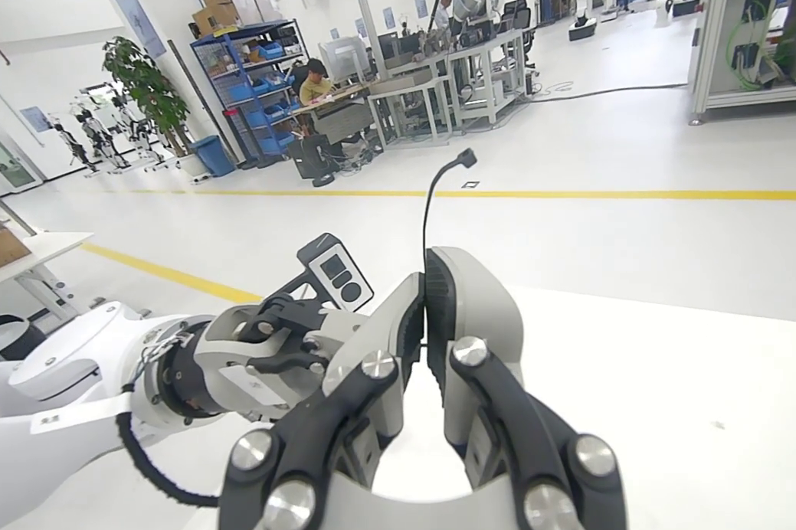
distant one of the metal-frame rack, the potted plant: the potted plant
real distance the metal-frame rack near (792, 6) to the potted plant near (136, 75): 6.5 meters
object width the potted plant: 0.5 meters
